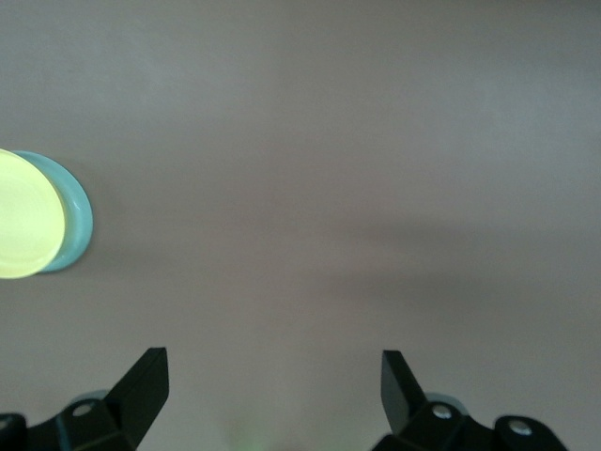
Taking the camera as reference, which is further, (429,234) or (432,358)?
(432,358)

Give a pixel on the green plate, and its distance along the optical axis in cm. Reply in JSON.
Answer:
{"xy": [76, 225], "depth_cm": 50.8}

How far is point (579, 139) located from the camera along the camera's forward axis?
53.2 centimetres

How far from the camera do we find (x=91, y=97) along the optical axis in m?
0.502

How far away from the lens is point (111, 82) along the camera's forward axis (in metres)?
0.498

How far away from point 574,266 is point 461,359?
0.772ft

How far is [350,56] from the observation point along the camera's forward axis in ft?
1.632

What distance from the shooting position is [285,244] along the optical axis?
1.828 feet

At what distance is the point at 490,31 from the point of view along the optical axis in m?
0.494

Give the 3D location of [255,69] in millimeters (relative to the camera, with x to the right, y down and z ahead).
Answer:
(-65, -216, 498)

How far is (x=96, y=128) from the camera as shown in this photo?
51.2 cm

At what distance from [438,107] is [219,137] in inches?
12.40

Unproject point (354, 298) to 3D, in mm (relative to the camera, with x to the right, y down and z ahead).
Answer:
(83, 114, 582)

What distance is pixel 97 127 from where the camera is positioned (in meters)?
0.512

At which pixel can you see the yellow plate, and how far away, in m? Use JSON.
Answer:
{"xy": [26, 225], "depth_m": 0.488}

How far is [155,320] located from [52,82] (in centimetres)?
37.8

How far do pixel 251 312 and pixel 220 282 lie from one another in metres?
0.070

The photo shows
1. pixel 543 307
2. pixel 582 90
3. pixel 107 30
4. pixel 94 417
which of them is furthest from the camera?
pixel 543 307

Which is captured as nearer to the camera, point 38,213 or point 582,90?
point 38,213
